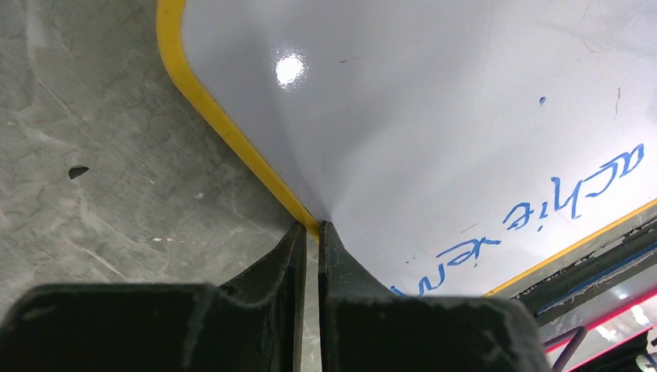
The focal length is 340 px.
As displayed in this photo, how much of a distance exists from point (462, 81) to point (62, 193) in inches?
5.63

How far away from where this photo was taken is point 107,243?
4.89 inches

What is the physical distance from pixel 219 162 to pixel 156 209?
30mm

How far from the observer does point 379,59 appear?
10.9 centimetres

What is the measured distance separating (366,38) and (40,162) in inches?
4.11

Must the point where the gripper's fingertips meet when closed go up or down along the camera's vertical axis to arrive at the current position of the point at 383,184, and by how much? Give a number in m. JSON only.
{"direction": "up", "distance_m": 0.019}

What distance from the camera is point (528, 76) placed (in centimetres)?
13.3

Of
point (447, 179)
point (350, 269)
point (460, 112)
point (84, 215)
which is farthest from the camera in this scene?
point (447, 179)

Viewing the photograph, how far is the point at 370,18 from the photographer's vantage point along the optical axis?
100 millimetres

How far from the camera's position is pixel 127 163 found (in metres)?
0.107

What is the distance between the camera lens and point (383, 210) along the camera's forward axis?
0.515ft

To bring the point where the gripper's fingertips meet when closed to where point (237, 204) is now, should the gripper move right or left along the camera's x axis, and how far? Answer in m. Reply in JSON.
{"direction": "left", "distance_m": 0.029}

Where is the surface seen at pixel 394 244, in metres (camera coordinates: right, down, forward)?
(0.036, 0.030, 0.178)

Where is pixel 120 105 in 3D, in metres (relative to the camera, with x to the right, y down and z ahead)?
(-0.059, -0.024, 0.095)

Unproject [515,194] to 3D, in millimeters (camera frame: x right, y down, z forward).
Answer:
(104, 3, 184)

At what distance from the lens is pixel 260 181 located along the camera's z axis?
128 millimetres

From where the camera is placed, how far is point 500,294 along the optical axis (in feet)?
0.920

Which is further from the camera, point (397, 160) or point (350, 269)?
point (397, 160)

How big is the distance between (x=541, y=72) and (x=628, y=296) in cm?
45.6

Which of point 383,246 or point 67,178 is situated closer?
point 67,178

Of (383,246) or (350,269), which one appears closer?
(350,269)

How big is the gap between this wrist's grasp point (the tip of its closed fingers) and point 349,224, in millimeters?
17

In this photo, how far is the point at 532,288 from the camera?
0.302 m

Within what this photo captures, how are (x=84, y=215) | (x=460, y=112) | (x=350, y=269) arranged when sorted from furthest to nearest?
1. (x=460, y=112)
2. (x=84, y=215)
3. (x=350, y=269)

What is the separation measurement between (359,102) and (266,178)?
0.043 meters

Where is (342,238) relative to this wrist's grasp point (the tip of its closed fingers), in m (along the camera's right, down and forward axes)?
(0.013, 0.007, 0.012)

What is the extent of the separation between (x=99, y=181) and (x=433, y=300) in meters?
0.113
